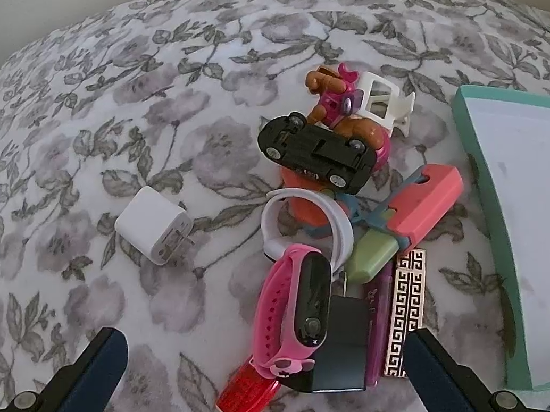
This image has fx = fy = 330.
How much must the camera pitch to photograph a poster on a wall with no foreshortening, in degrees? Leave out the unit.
61
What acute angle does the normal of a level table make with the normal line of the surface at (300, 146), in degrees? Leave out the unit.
2
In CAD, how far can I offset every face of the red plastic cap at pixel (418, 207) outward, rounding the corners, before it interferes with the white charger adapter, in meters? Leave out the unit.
0.13
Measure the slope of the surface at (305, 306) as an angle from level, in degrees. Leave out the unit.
23
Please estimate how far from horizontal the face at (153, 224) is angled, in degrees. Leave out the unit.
3
